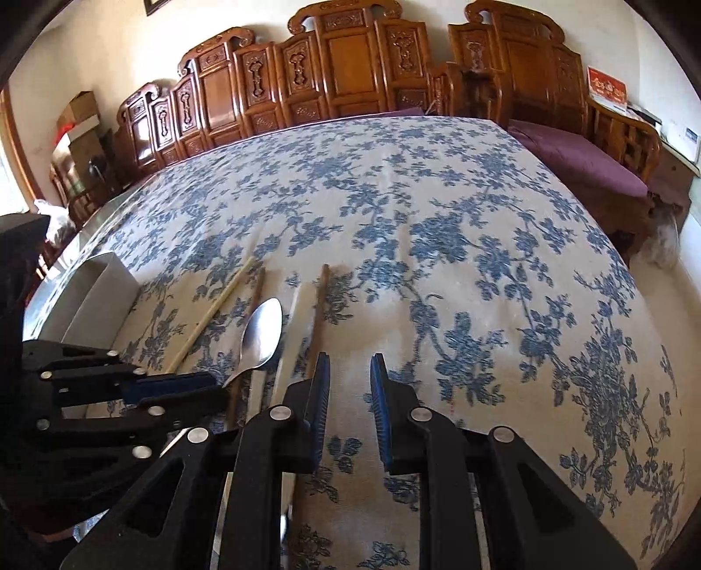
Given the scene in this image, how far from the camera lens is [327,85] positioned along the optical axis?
93.9 centimetres

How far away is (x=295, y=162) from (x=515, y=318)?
37.1cm

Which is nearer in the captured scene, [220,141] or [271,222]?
[271,222]

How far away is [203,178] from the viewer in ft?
1.454

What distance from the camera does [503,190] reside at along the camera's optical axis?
24.6 centimetres

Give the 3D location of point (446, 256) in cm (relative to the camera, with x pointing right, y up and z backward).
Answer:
(7.3, 2.9, -19.1)

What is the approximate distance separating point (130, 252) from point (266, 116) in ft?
3.620

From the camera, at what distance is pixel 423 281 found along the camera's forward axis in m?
0.181

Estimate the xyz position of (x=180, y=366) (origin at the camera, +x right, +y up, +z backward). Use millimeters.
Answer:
(-123, -52, -164)

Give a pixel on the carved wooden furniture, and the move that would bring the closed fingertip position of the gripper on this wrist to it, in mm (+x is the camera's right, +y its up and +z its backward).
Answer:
[342,83], offset (-30, 976, -797)

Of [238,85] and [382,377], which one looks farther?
[238,85]

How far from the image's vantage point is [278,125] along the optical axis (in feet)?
3.564

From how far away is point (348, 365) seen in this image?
0.488ft

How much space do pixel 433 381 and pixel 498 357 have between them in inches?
1.64

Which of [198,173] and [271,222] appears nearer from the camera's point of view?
[271,222]

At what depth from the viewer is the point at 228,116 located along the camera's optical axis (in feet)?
3.519

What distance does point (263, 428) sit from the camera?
69mm

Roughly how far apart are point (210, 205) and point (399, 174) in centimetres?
26.1
